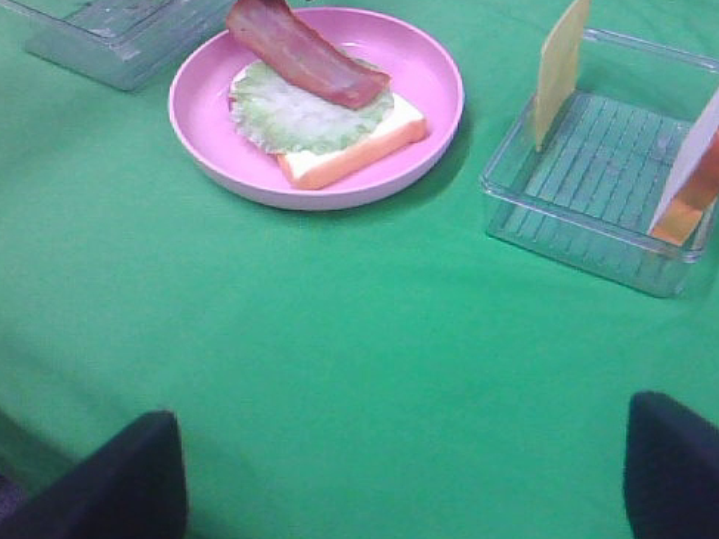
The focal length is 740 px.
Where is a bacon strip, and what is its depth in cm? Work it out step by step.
Location: (303, 58)
Endpoints: (237, 3), (368, 101)
Span in the image = √((368 - 237)² + (101 - 3)²) = 164 px
Physical span ≈ 11.7 cm
Distance = focal length · physical span / span in the image = 740 · 11.7 / 164 = 52.8 cm
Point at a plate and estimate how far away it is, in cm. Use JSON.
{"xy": [425, 74], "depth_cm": 55.4}
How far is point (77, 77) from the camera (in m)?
0.572
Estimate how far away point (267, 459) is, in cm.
37.1
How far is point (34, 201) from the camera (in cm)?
48.6
